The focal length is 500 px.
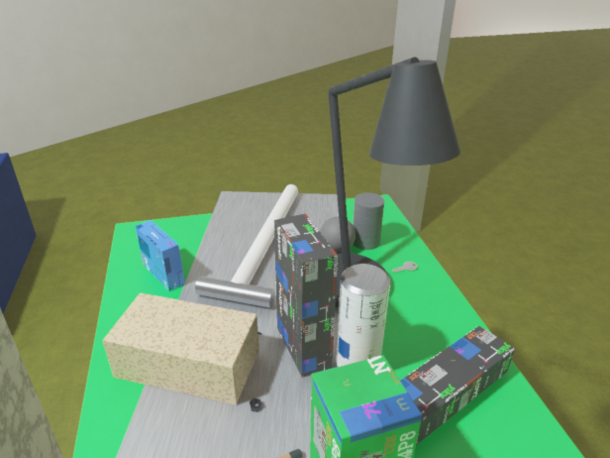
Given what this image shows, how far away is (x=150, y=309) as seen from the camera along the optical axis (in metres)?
0.596

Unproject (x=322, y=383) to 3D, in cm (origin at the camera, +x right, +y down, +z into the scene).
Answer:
(1.4, 13.0, 42.3)

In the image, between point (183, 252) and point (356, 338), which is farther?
point (183, 252)

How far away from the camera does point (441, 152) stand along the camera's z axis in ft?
1.615

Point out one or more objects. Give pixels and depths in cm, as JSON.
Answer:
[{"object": "cylinder", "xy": [367, 220], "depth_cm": 78.2}, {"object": "box", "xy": [361, 415], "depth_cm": 39.7}]

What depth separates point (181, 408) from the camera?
1.813ft

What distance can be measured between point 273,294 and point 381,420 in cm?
32.4

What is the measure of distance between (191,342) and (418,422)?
0.866 ft

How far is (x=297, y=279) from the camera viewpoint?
52.7 cm

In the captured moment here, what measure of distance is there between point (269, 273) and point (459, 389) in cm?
32.8

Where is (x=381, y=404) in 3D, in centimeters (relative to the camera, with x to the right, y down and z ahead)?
(6.1, 14.1, 40.6)

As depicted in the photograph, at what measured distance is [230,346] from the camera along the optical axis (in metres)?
0.548

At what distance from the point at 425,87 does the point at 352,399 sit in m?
0.291

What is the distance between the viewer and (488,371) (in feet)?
1.841

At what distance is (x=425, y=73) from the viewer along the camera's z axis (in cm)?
47.9

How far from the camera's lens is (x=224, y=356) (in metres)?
0.536

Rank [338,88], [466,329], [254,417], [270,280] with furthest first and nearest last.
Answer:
[270,280] → [466,329] → [338,88] → [254,417]
